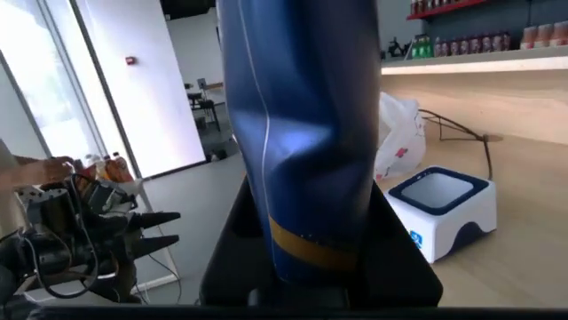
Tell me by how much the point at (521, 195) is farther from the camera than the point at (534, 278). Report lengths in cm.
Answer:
14.7 cm
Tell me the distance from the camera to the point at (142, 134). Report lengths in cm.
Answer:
344.4 cm
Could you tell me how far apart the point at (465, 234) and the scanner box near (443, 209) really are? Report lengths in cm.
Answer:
5.3 cm
